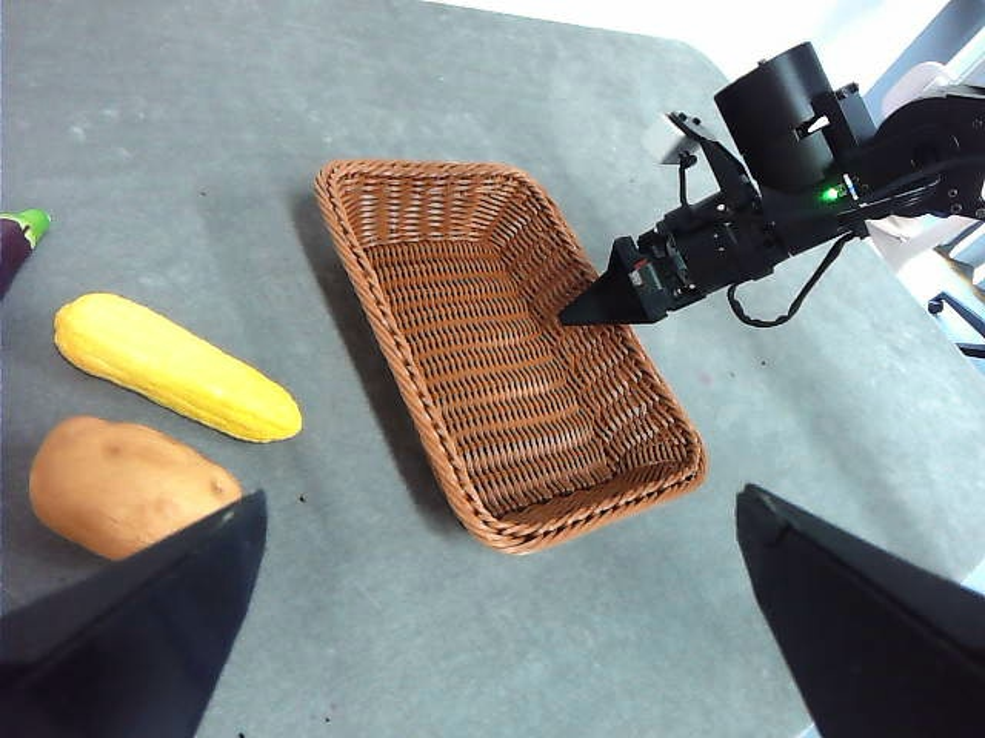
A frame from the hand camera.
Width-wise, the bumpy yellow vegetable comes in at 0.04 metres.
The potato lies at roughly 0.31 metres from the camera.
